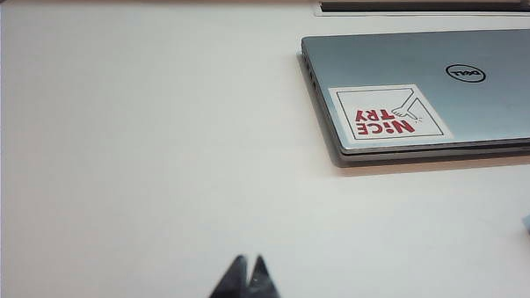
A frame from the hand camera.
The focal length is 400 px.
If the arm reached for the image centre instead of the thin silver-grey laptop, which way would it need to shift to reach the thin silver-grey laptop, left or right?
right
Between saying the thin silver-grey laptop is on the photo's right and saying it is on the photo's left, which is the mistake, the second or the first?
the second
